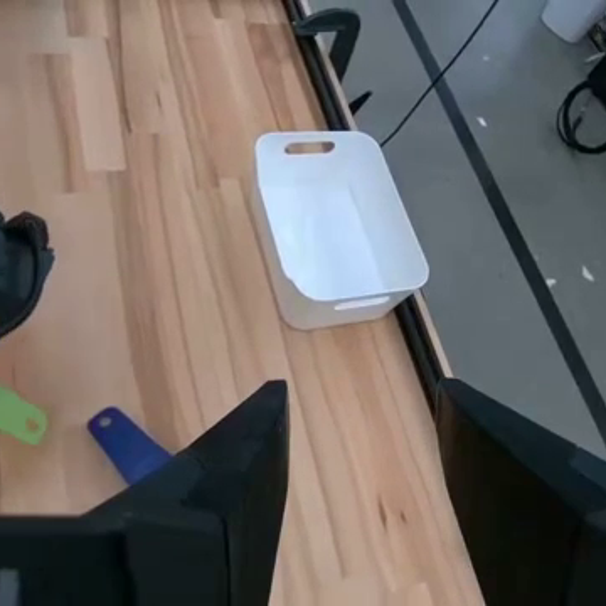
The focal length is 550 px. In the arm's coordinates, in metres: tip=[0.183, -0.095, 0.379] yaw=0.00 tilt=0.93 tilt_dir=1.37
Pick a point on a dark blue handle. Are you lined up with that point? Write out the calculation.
Dark blue handle: pixel (137, 453)
Spot straight below the gripper: (198, 571)
Gap right in the image ≈ -0.060 m
Gap up in the image ≈ 0.083 m
Image right, in the arm's axes = (cos(yaw), sin(yaw)) = (cos(0.00), sin(0.00)) = (1.000, 0.000)
Image up, in the arm's axes = (-sin(yaw), cos(yaw)) = (0.000, 1.000)
Move = gap right × image right + gap up × image up = -0.060 × (1.000, 0.000) + 0.083 × (0.000, 1.000) = (-0.060, 0.083) m
Goal = tip + move = (0.183, -0.095) + (-0.060, 0.083) = (0.123, -0.012) m
Length of the move = √((-0.060)² + 0.083²) = 0.102 m
Lined up (within 0.02 m)? 0.102 ≥ 0.02, so no
